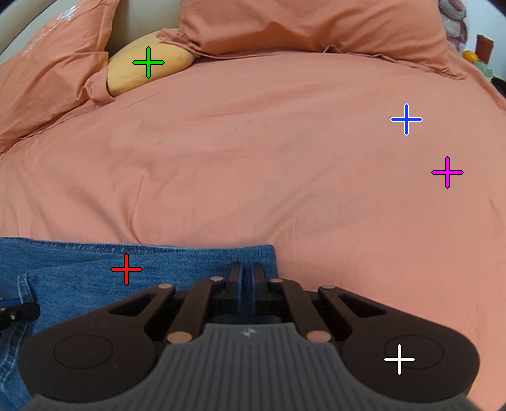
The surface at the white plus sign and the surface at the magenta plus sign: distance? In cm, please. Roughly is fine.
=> About 24 centimeters
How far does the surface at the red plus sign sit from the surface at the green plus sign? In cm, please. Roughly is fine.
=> About 43 centimeters
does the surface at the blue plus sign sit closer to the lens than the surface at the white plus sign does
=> No
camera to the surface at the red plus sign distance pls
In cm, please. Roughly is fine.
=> About 16 centimeters
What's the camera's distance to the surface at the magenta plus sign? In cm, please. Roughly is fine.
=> About 18 centimeters
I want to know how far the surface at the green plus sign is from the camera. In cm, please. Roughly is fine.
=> About 38 centimeters
